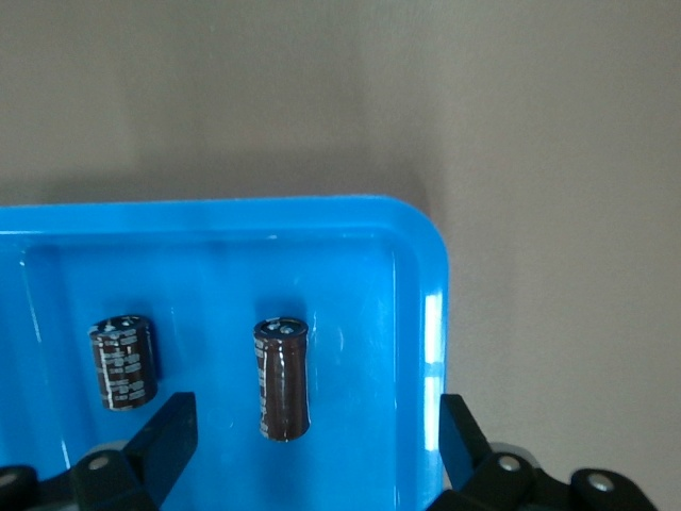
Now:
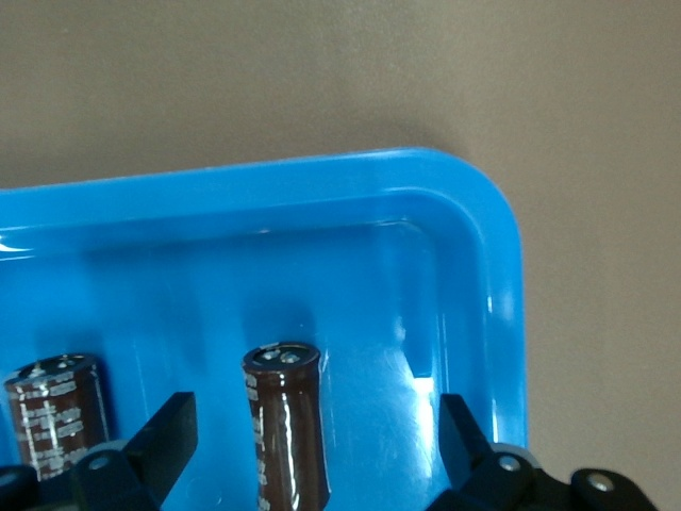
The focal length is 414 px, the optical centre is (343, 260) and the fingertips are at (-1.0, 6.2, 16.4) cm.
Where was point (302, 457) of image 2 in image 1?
[291, 398]
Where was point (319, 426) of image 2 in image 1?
[305, 378]
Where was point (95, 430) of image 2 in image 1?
[147, 370]
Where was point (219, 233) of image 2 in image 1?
[241, 240]
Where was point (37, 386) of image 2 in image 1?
[112, 338]
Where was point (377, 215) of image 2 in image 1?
[355, 236]
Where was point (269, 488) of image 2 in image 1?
[268, 416]
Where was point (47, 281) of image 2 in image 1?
[114, 264]
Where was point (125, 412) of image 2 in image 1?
[166, 360]
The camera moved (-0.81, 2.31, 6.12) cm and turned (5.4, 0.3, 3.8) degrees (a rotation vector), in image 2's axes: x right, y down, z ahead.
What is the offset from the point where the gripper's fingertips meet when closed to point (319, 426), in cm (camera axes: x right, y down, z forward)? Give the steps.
Match in image 1: (305, 378)
Lens distortion: small
Corrected for the turn = (305, 378) rotated by (-5.4, -0.3, -3.8) degrees = (311, 424)
Disparity in x = 311 - 319 = -8 px, too small to triangulate
Estimated depth ≈ 15.1 cm
Right of the camera = (x - centre x) * depth / focal length = (319 - 343) * 15.1 / 414 = -0.9 cm
Down from the camera = (y - centre y) * depth / focal length = (426 - 260) * 15.1 / 414 = 6.1 cm
Offset = (right, down, depth) - fingertips = (-0.9, 6.1, 15.1) - (-1.0, 6.2, 16.4) = (0.1, -0.1, -1.3) cm
If I closed now, would that point be between the fingertips? yes
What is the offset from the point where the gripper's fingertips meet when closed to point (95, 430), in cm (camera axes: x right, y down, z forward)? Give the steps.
Match in image 1: (147, 370)
Lens distortion: small
Corrected for the turn = (147, 370) rotated by (-5.4, -0.3, -3.8) degrees = (147, 427)
Disparity in x = 147 - 95 = 52 px
Pixels from centre = 147 - 343 = -196 px
Depth = (focal length * move right - pixels from centre * move ahead) / disparity = (414 * (-0.81) - (-196) * 6.12) / 52 = (-335.34 - (-1199.52)) / 52 = 864.18 / 52 = 16.6 cm
Right of the camera ≈ -10.1 cm
Down from the camera ≈ 6.9 cm
Offset = (right, down, depth) - fingertips = (-10.1, 6.9, 16.6) - (-1.0, 6.2, 16.4) = (-9.1, 0.7, 0.2) cm
If I closed now, would that point be between the fingertips? no
